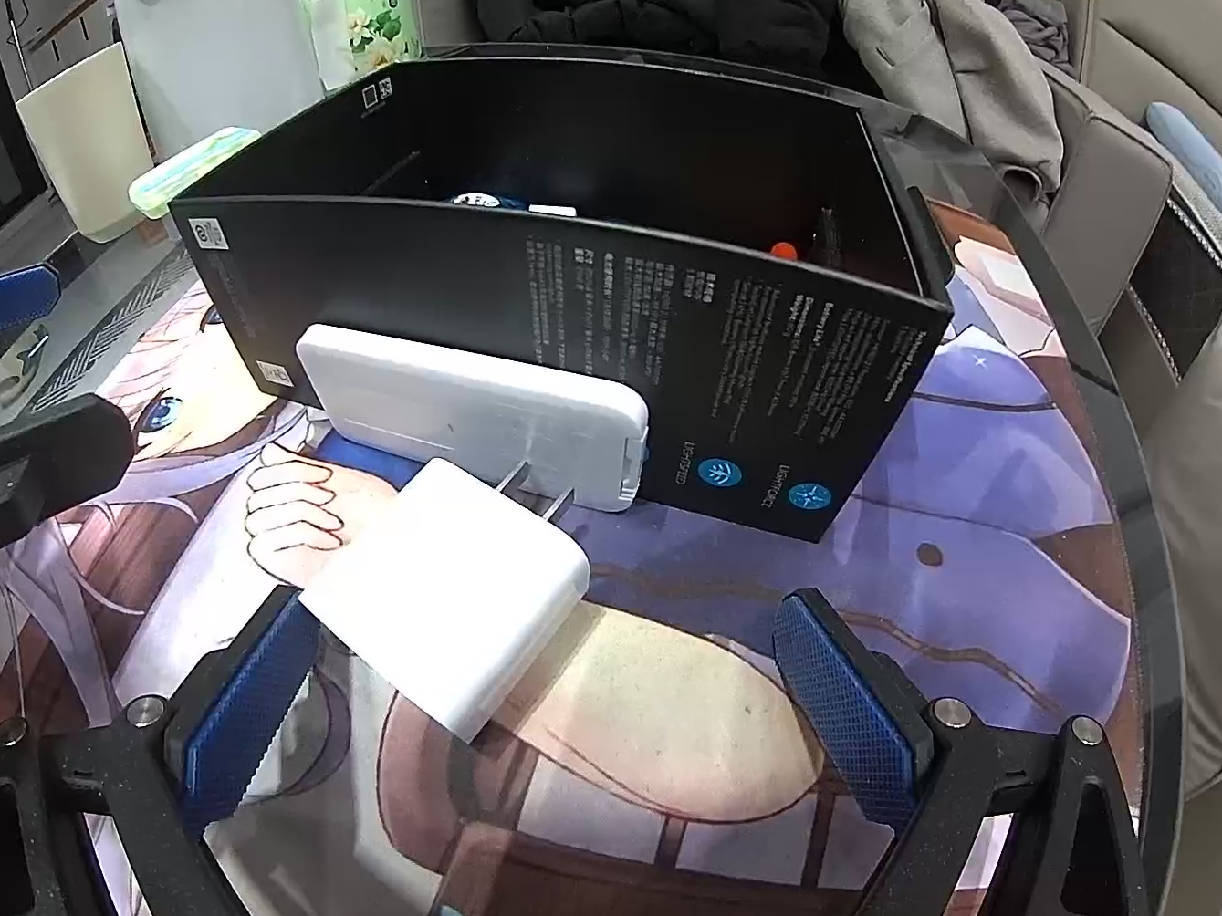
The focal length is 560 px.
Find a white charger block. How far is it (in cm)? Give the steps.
Pixel: (456, 587)
Endpoints: (370, 523), (536, 656)
Span in pixels = sqrt((536 - 370)^2 + (656 - 523)^2) = 213 px
Physical span: about 4.1 cm
Depth = focal length * physical span / span in pixels = 560 * 4.1 / 213 = 10.8 cm
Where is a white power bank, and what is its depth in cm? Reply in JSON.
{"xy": [482, 413], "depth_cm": 12.1}
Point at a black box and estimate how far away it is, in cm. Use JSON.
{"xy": [776, 372], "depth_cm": 9.4}
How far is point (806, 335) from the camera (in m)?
0.086
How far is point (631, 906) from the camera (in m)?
0.079
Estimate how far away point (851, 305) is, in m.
0.078
